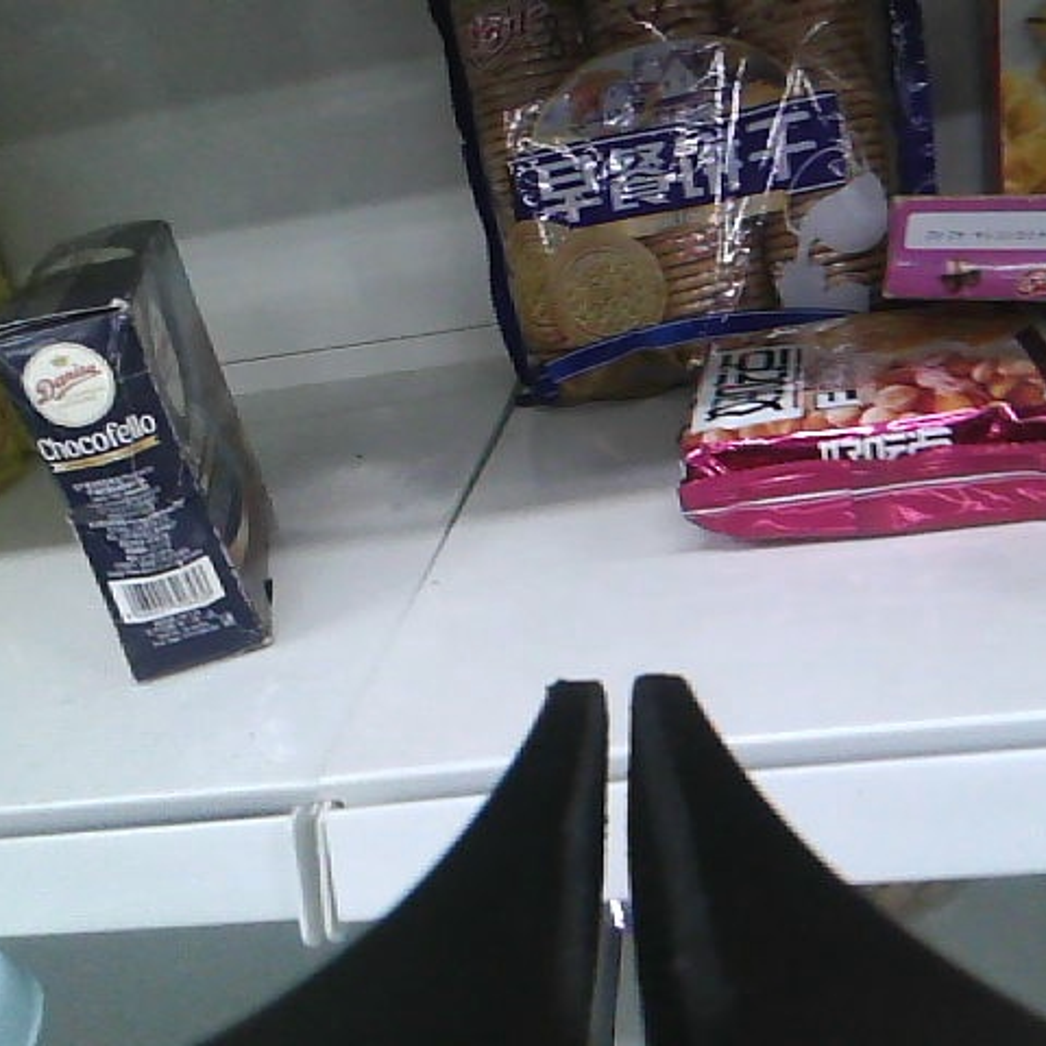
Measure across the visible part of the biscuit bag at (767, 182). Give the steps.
Physical size ≈ 19.7 cm
Endpoints: (477, 202), (932, 172)
Size in pixels = √((932 - 477)² + (202 - 172)²) = 456 px
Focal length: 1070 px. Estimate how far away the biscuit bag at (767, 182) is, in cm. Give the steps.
Depth = focal length × physical size / size in pixels = 1070 × 19.7 / 456 = 46.2 cm
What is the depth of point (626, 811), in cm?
10.6
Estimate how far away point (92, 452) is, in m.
0.307
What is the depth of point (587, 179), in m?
0.451
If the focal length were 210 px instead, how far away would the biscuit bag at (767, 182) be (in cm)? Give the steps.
Depth = focal length × physical size / size in pixels = 210 × 19.7 / 456 = 9.1 cm
